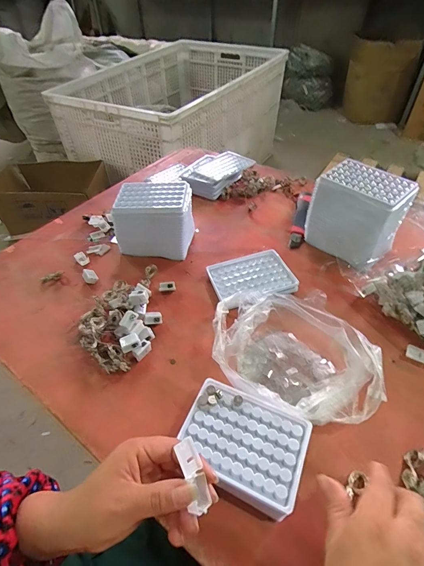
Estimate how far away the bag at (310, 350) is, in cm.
41.8
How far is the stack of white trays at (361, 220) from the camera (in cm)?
55.8
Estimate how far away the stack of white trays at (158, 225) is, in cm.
60.2
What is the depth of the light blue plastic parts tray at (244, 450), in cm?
36.1
